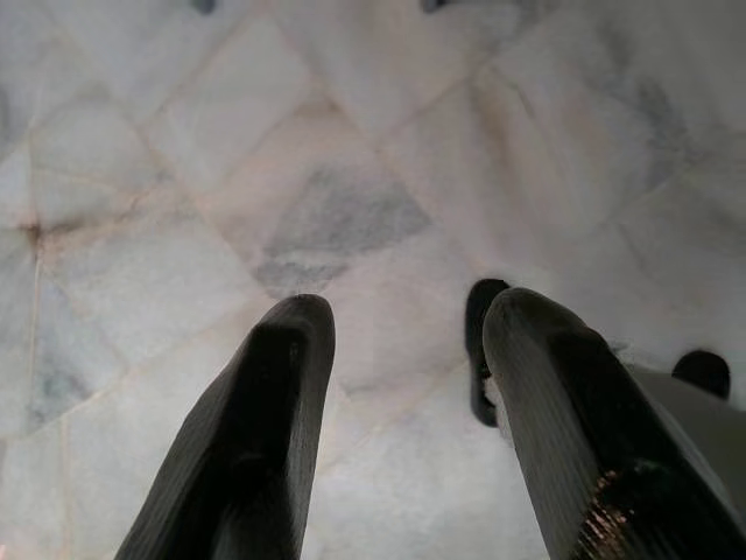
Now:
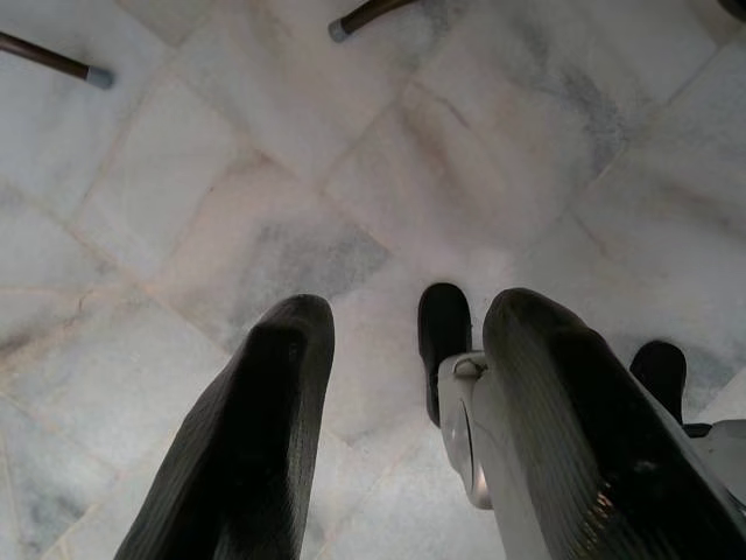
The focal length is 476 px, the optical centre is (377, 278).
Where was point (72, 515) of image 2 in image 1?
[79, 395]
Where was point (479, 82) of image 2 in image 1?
[554, 77]
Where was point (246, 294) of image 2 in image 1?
[286, 229]
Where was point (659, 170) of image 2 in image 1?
[715, 199]
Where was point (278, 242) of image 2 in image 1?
[327, 186]
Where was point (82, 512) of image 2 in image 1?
[88, 395]
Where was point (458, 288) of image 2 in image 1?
[490, 269]
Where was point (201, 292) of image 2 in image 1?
[244, 217]
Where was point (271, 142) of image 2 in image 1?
[342, 93]
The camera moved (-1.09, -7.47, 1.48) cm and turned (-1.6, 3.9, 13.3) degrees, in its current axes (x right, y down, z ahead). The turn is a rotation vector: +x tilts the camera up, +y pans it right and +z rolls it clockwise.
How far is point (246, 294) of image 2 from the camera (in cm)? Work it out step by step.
Same point in image 1: (286, 229)
Lens distortion: small
Corrected for the turn = (286, 229) rotated by (1.6, -3.9, -13.3) degrees = (241, 241)
Disparity in y = 241 - 294 = -53 px
Pixels from centre = 241 - 278 = -37 px
Depth = (focal length × move down - pixels from centre × move ahead) / disparity = (476 × (-7.47) - (-37) × 1.48) / (-53) = (-3555.72 - (-54.76)) / (-53) = -3500.96 / (-53) = 66.1 cm
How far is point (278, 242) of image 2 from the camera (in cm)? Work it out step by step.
Same point in image 1: (327, 186)
Lens distortion: small
Corrected for the turn = (327, 186) rotated by (1.6, -3.9, -13.3) degrees = (272, 189)
Disparity in y = 189 - 242 = -53 px
Pixels from centre = 189 - 278 = -89 px
Depth = (focal length × move down - pixels from centre × move ahead) / disparity = (476 × (-7.47) - (-89) × 1.48) / (-53) = (-3555.72 - (-131.72)) / (-53) = -3424 / (-53) = 64.6 cm
